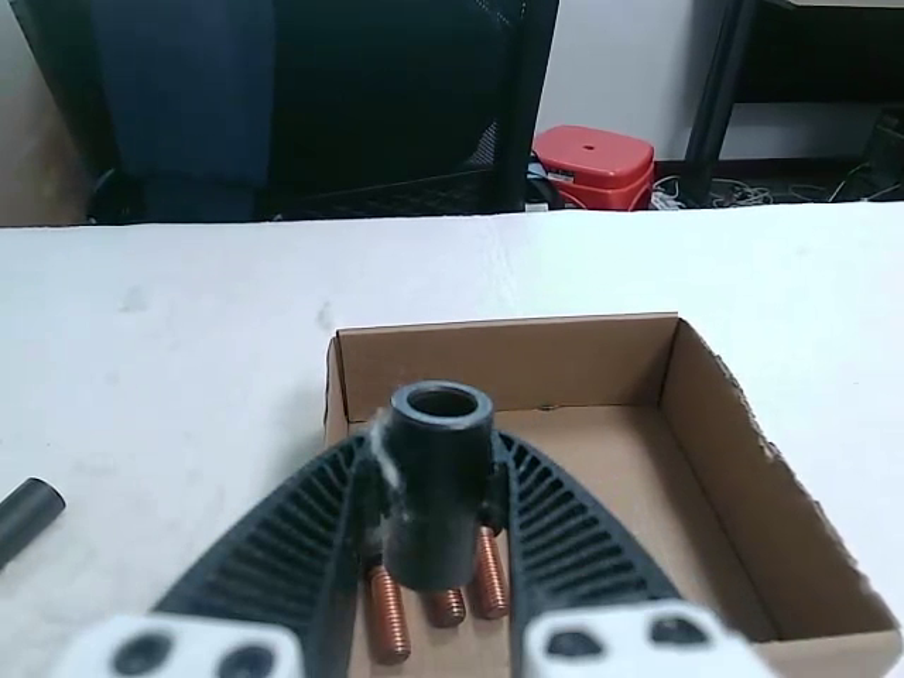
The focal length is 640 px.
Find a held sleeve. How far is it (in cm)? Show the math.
Position in the image: (435, 479)
Edge pixels: (432, 380), (432, 592)
Apparent size = 592 − 380 = 212 px
Actual size ≈ 4.2 cm
Depth = focal length × actual size / apparent size = 640 × 4.2 / 212 = 12.7 cm
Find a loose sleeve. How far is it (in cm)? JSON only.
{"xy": [24, 514], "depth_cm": 22.8}
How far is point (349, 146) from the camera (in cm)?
57.9
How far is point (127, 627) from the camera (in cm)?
7.4
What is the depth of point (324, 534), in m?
0.10
